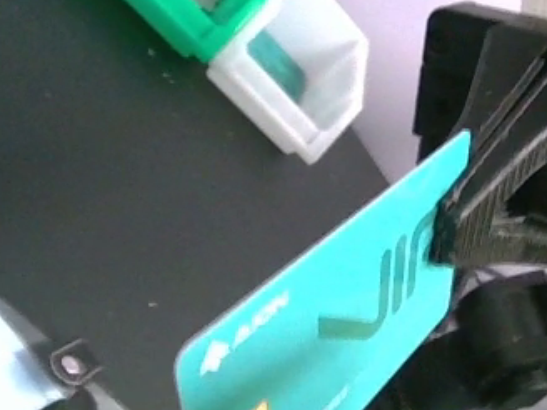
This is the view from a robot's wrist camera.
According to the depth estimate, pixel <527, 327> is 0.43m from the camera.
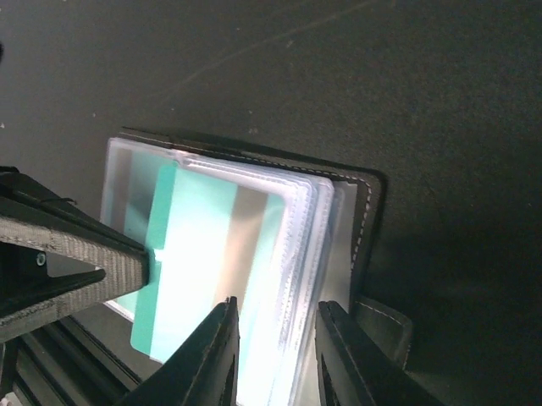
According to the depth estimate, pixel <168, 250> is 0.14m from the camera.
